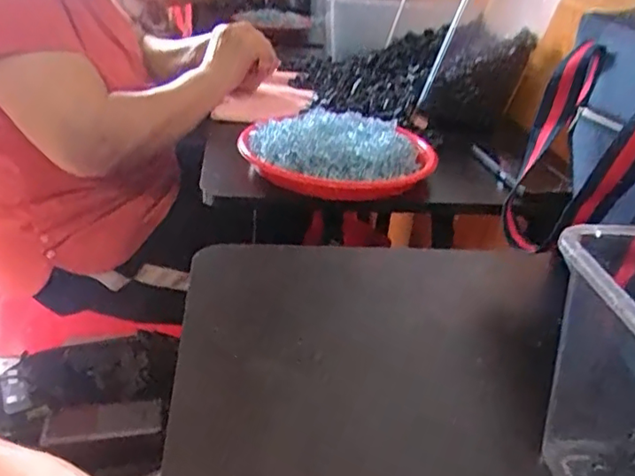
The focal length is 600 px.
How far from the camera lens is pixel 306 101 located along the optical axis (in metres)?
0.991

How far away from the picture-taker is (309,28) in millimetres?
1672

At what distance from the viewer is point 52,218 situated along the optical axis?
34.50 inches

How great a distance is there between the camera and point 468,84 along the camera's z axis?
0.889 meters

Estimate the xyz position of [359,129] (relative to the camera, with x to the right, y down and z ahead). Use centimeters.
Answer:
(5.5, -14.3, 78.5)

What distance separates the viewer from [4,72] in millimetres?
732

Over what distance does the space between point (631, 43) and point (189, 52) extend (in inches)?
28.90

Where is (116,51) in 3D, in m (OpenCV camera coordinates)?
(-0.308, -0.286, 0.917)

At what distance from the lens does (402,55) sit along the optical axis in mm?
1068

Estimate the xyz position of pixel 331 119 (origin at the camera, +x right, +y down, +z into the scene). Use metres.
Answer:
(0.019, -0.156, 0.782)

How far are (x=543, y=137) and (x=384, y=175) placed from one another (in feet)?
0.626

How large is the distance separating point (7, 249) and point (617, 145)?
828 millimetres

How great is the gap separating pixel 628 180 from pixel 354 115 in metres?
0.443

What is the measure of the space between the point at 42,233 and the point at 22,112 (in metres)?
0.204

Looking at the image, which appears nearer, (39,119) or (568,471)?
(568,471)

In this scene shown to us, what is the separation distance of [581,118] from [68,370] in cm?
66.7

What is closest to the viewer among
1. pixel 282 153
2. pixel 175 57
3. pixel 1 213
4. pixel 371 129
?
pixel 282 153

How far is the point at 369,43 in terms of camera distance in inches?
44.59

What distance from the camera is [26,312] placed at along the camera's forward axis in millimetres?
973

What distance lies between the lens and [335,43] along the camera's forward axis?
3.913 feet

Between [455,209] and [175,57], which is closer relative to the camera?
[455,209]

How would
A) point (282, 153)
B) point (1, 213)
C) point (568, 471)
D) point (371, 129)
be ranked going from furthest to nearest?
point (1, 213)
point (371, 129)
point (282, 153)
point (568, 471)

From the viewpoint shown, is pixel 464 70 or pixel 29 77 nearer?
pixel 29 77
